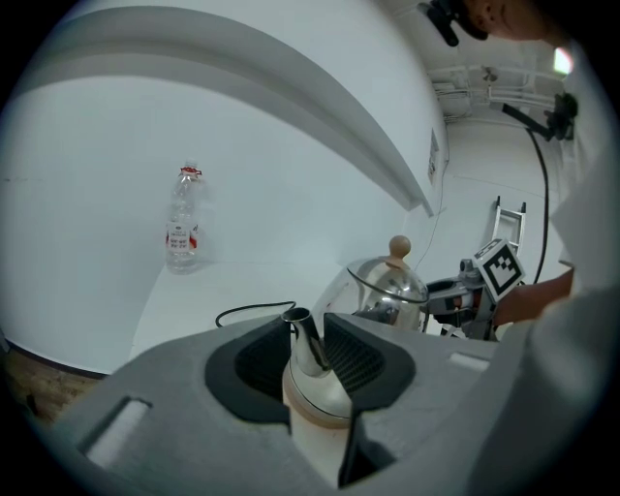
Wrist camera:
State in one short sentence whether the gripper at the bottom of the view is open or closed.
The gripper's jaws are partly open, with a metal spout between them.
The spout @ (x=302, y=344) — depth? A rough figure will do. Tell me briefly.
About 10 centimetres from the camera.
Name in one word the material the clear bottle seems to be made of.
Plastic
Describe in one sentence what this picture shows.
A wrist or hand-held gripper camera looks over a white table with a shiny metal kettle and a clear bottle, with part of a person's face and a ladder also in view.
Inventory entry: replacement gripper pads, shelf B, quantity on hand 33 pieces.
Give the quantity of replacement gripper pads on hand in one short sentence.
There are 33 pieces on hand.
